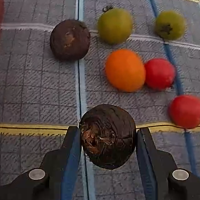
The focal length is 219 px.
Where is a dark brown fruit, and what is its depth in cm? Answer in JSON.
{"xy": [108, 140], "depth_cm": 10.4}
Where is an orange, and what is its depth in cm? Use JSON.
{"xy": [125, 69], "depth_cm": 18.6}
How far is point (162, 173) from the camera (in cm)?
7.6
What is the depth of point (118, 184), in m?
0.158
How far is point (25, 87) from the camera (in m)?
0.181
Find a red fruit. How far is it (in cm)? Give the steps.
Location: (160, 73)
Endpoints: (159, 58), (160, 90)
Span in the image = √((160 - 159)² + (90 - 58)²) = 32 px
True span ≈ 3.0 cm
Distance = focal length · true span / span in the image = 219 · 3.0 / 32 = 20.5 cm
